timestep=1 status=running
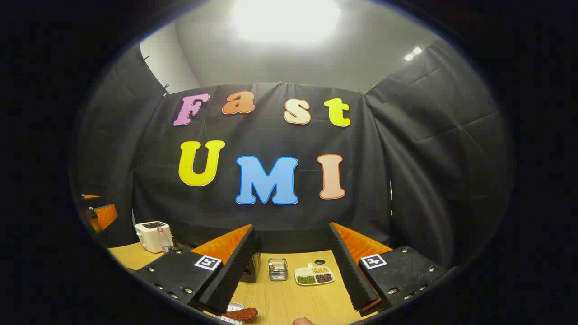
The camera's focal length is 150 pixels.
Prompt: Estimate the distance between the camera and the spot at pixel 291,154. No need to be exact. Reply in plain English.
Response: The distance between the camera and the spot at pixel 291,154 comes out to 31 inches.

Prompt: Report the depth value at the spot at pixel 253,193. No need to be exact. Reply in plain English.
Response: The spot at pixel 253,193 appears at a camera distance of 29 inches.

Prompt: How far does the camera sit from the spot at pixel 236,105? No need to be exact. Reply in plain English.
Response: The spot at pixel 236,105 is at a depth of 33 inches.

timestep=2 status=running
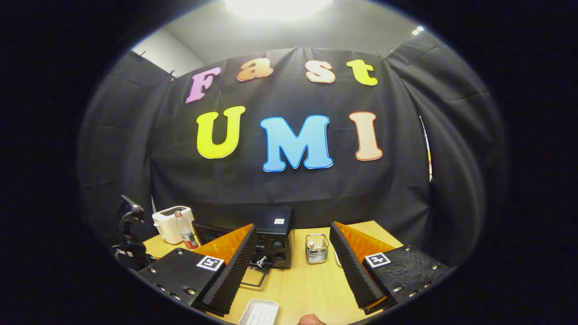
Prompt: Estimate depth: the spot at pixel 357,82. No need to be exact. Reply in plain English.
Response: Along the camera's viewing axis, the spot at pixel 357,82 is 25 inches out.

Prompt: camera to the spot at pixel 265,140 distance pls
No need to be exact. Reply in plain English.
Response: Measured from the camera, the spot at pixel 265,140 is 26 inches away.

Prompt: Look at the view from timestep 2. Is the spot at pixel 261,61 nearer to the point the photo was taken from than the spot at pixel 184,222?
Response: no

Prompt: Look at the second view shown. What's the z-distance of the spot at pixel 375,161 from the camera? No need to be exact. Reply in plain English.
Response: Seen from the camera, the spot at pixel 375,161 lies at a depth of 25 inches.

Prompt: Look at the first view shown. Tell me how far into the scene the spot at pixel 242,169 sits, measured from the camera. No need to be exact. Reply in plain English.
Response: Along the camera's viewing axis, the spot at pixel 242,169 is 29 inches out.

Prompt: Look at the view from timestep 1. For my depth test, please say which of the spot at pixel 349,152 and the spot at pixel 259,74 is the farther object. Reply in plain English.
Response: Given the spot at pixel 349,152 and the spot at pixel 259,74, the farther one from the lens is the spot at pixel 259,74.

